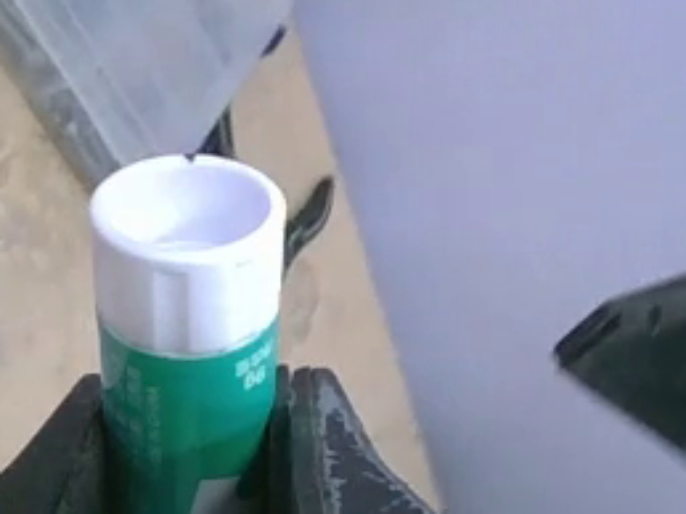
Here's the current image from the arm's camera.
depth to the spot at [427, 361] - 0.828 metres.
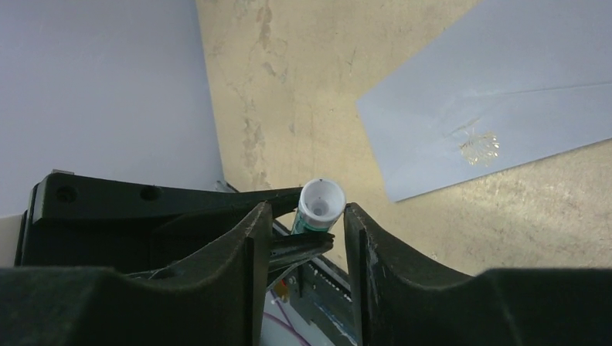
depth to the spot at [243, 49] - 0.539 metres.
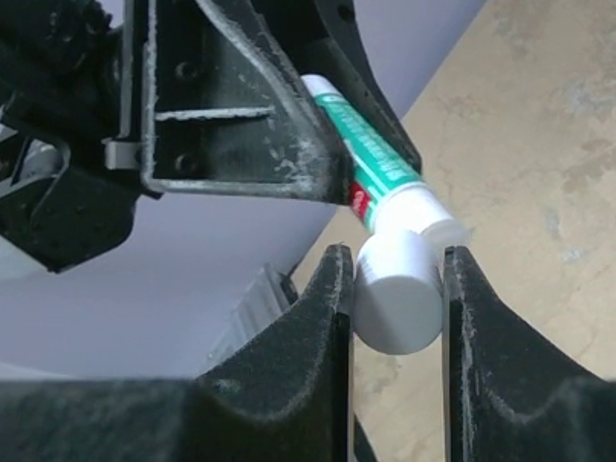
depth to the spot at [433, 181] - 0.682 metres.
